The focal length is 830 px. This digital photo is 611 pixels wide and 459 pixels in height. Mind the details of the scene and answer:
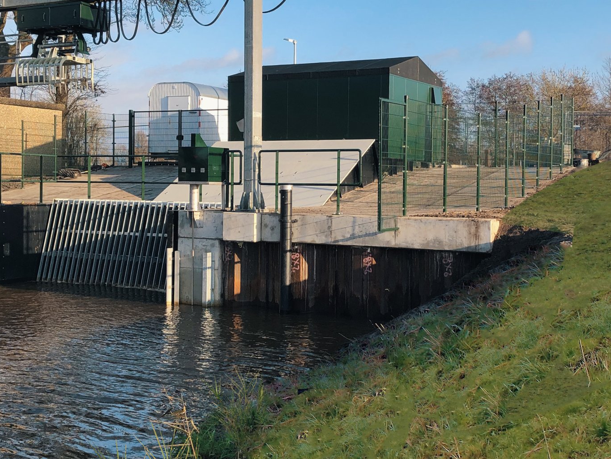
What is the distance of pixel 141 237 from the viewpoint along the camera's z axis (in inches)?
630

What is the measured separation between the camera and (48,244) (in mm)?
17183

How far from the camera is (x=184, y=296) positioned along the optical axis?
14.0 metres

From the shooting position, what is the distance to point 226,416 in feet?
23.1

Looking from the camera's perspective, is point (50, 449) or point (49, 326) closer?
point (50, 449)

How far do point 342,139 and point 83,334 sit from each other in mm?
9684

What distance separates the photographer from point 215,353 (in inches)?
402

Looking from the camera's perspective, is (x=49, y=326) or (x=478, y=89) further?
(x=478, y=89)

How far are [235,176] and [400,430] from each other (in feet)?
40.6

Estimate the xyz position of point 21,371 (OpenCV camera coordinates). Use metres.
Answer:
(-3.17, 1.59, 9.29)

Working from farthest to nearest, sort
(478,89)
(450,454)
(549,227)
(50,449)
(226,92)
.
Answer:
(478,89)
(226,92)
(549,227)
(50,449)
(450,454)

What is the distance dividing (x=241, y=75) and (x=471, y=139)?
313 inches

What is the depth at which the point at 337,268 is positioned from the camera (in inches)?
504

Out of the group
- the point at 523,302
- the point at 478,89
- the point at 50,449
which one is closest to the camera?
the point at 50,449

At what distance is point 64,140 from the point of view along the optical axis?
2706cm

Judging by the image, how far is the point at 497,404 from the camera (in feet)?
20.1

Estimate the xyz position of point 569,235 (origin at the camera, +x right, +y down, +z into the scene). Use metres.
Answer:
(3.26, 0.07, 10.33)

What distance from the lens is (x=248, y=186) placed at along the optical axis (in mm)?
13760

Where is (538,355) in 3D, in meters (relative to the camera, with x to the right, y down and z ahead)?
(1.91, 1.03, 6.86)

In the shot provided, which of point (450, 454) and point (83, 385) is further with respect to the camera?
point (83, 385)

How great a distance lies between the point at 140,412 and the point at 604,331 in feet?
13.8

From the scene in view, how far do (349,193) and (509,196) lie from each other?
3225 mm

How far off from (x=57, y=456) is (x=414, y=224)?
6611 millimetres
